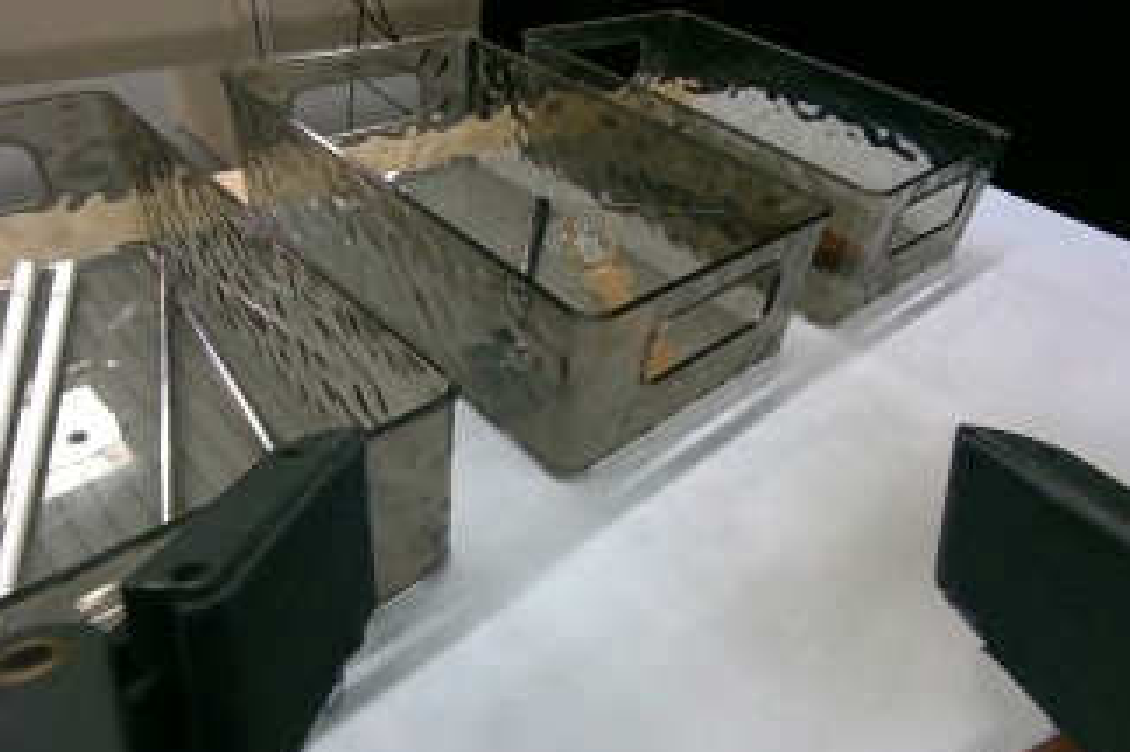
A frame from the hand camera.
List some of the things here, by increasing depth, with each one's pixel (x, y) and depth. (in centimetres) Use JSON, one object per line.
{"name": "small orange object", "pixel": [606, 281], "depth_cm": 38.3}
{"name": "clear gray plastic bin", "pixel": [589, 271], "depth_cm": 40.4}
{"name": "clear gray plastic bin", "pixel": [904, 176], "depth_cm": 48.3}

